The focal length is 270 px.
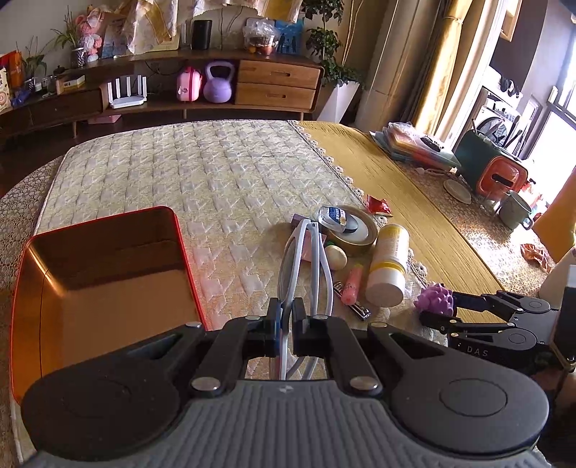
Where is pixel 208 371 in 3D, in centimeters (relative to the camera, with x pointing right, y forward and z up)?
(-2.0, 6.3, -3.5)

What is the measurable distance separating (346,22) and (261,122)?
1409 millimetres

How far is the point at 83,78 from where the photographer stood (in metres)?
1.097

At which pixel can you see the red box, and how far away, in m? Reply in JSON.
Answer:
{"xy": [108, 266], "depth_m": 0.258}

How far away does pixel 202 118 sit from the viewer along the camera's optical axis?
155.8 cm

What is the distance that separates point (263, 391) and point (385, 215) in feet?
1.346

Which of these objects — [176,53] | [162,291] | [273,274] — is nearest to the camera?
[162,291]

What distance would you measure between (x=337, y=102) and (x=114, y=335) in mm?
1801

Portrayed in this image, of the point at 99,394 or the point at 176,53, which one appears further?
the point at 176,53

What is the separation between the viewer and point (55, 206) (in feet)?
1.003

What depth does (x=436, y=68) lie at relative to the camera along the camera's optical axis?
1.207m

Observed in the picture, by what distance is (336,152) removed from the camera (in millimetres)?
547

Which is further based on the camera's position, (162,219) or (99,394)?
(162,219)

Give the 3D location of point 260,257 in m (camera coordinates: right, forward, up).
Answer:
(-0.028, 0.318, -0.020)

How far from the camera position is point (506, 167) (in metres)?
0.492

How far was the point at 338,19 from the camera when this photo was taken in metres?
1.244

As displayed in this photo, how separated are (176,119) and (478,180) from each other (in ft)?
5.546

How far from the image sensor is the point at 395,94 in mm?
1526
